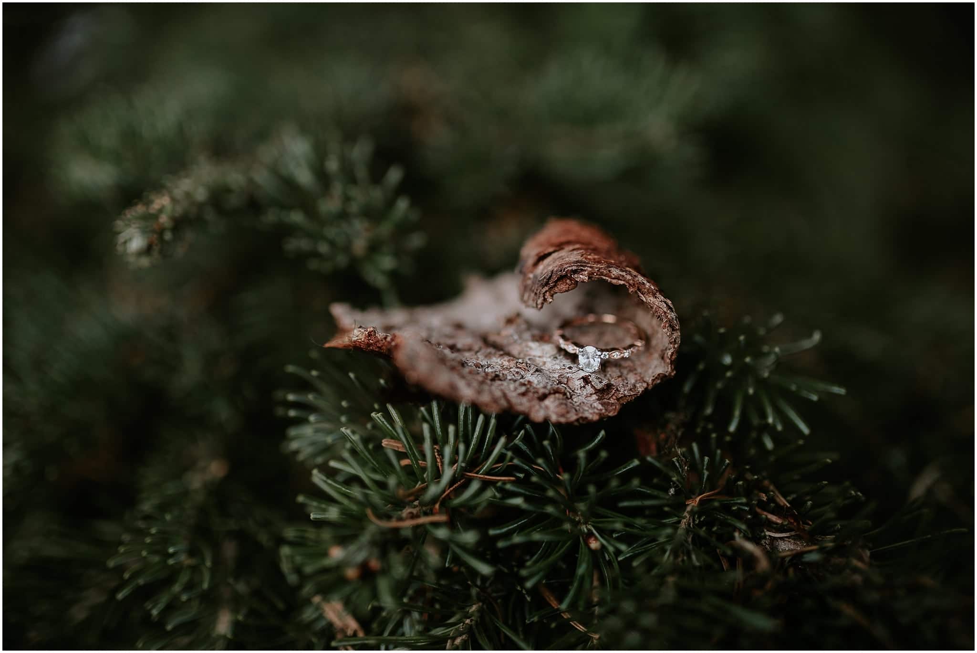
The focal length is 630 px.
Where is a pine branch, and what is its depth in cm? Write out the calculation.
Location: (286, 205)
Edge pixels: (134, 205), (415, 213)
Span in pixels = sqrt((415 - 134)^2 + (213 - 205)^2) = 281 px
Physical span: about 8.3 cm
Distance from the camera = focal length * physical span / span in pixels = 630 * 8.3 / 281 = 18.6 cm
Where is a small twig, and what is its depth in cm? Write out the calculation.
Location: (404, 521)
Edge pixels: (369, 519), (446, 520)
Span in pixels = sqrt((446 - 369)^2 + (520 - 519)^2) = 77 px
Physical span: about 1.6 cm
Distance from the camera = focal length * physical span / span in pixels = 630 * 1.6 / 77 = 13.1 cm
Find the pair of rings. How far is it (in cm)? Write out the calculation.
Location: (593, 353)
Edge pixels: (559, 343), (644, 339)
Span in pixels = sqrt((644 - 559)^2 + (343 - 339)^2) = 85 px
Physical span: about 2.0 cm
Distance from the camera = focal length * physical span / span in pixels = 630 * 2.0 / 85 = 14.8 cm
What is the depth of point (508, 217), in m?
0.231
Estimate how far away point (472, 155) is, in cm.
22.0
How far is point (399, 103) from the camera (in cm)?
24.5
